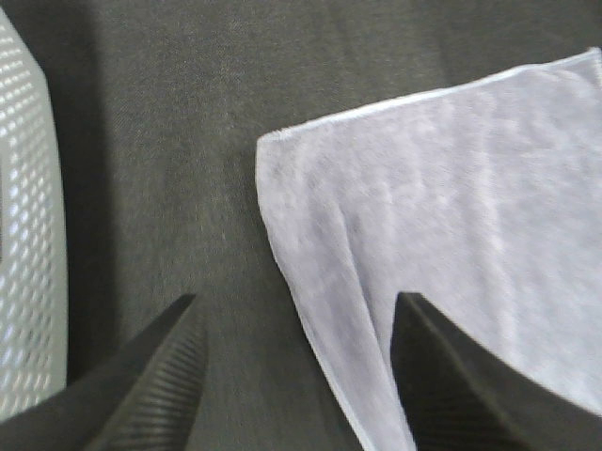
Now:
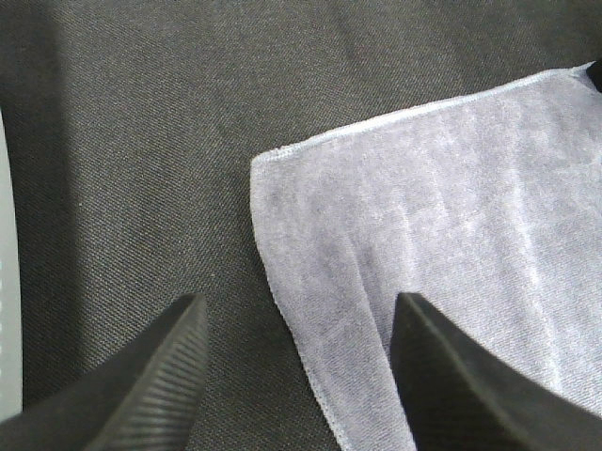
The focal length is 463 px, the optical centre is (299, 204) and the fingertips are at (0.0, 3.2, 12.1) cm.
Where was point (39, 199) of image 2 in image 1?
[81, 172]
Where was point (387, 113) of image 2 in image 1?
[375, 102]
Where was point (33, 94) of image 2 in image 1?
[75, 82]
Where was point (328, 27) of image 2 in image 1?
[328, 27]
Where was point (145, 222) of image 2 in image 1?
[168, 191]
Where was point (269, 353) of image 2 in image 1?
[270, 301]
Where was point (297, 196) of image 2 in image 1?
[296, 172]
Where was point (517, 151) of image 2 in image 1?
[489, 137]
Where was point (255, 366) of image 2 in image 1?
[258, 311]
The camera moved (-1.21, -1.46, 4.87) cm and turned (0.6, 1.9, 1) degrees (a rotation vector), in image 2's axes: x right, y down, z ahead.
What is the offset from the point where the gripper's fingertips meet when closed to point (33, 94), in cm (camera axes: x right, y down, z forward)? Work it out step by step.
In image 1: (75, 82)
Lens distortion: small
Without the rotation = (75, 82) rotated by (-0.6, -1.9, -1) degrees = (54, 89)
Parallax in x = 54 − 33 = 21 px
Pixels from centre = 54 − 299 = -245 px
Depth = (focal length × move right − pixels from centre × move ahead) ÷ parallax = (463 × (-1.21) − (-245) × 4.87) ÷ 21 = (-560.23 − (-1193.15)) ÷ 21 = 632.92 ÷ 21 = 30.1 cm
Right of the camera ≈ -17.1 cm
Down from the camera ≈ -7.1 cm
From the fingertips = (right, down, depth) − fingertips = (-17.1, -7.1, 30.1) − (0.0, 3.2, 12.1) = (-17.1, -10.3, 18.0) cm
Between the fingers? no
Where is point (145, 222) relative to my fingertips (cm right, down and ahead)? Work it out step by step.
In image 1: (168, 191)
Lens distortion: small
Without the rotation = (168, 191) rotated by (-0.6, -1.9, -1) degrees = (151, 198)
Parallax in y = 198 − 222 = -24 px
Pixels from centre = 198 − 204 = -6 px
Depth = (focal length × move down − pixels from centre × move ahead) ÷ parallax = (463 × (-1.46) − (-6) × 4.87) ÷ (-24) = (-675.98 − (-29.22)) ÷ (-24) = -646.76 ÷ (-24) = 26.9 cm
Right of the camera = (x − centre x) × depth ÷ focal length = (145 − 299) × 26.9 ÷ 463 = -8.9 cm
Down from the camera = (y − centre y) × depth ÷ focal length = (222 − 204) × 26.9 ÷ 463 = 1.0 cm
From the fingertips = (right, down, depth) − fingertips = (-8.9, 1.0, 26.9) − (0.0, 3.2, 12.1) = (-8.9, -2.2, 14.8) cm
Between the fingers? no
